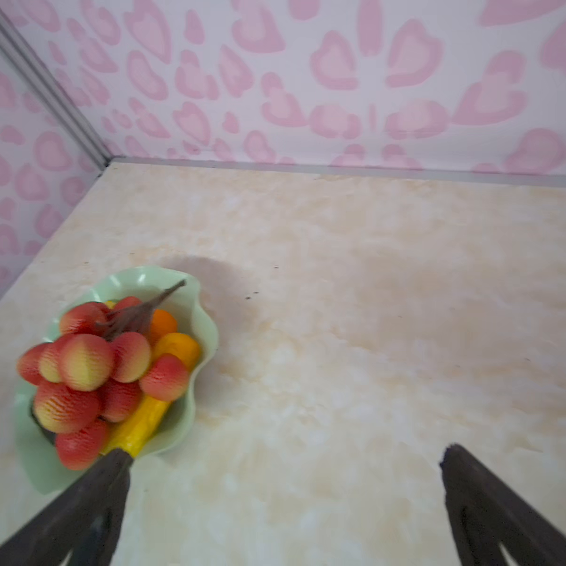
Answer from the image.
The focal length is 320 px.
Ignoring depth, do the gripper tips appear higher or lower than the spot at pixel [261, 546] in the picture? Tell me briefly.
In the picture, the gripper tips appear higher than the spot at pixel [261, 546].
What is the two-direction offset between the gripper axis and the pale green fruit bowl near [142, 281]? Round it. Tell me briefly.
Go 16 cm to the left and 8 cm down.
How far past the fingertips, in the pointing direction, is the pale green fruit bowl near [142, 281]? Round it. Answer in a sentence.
The gripper's remaining advance to be level with the pale green fruit bowl is 28 cm.
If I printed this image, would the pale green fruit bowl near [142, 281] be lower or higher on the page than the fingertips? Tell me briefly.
In the image, the pale green fruit bowl near [142, 281] appears higher than the fingertips.
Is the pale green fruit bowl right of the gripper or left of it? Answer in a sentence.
The side of the gripper that the pale green fruit bowl is on is the left.
